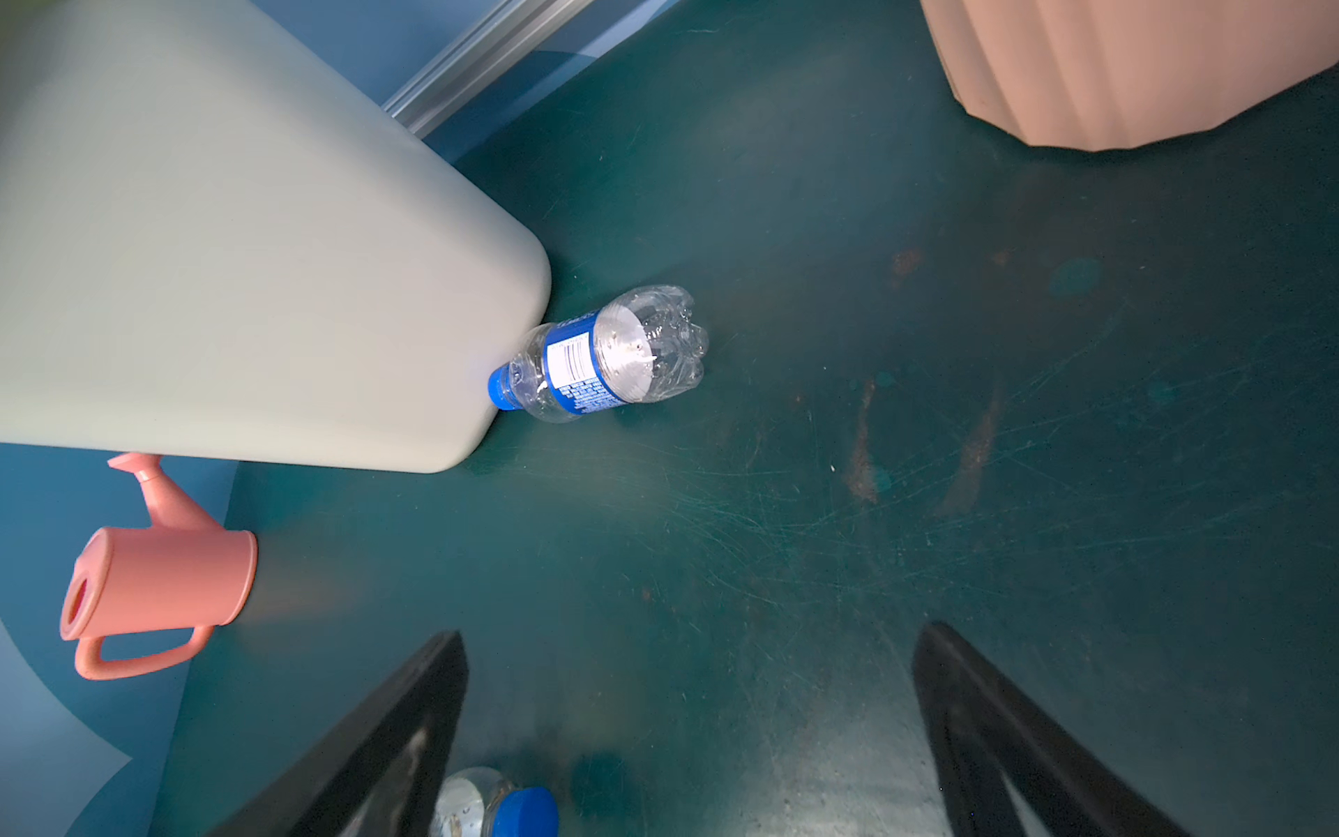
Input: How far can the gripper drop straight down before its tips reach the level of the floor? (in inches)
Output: 6.0 inches.
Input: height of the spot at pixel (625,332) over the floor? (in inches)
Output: 2.2 inches.
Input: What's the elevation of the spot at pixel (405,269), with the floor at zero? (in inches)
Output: 4.7 inches.
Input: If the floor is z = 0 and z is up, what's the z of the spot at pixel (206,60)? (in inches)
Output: 8.7 inches.
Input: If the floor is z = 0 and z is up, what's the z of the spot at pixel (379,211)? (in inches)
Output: 5.6 inches.
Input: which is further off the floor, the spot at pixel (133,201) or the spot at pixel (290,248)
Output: The spot at pixel (133,201).
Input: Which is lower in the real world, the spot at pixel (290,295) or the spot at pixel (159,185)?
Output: The spot at pixel (290,295).
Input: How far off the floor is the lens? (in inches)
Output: 9.5 inches.
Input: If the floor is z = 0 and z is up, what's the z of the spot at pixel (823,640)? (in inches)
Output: 0.0 inches.
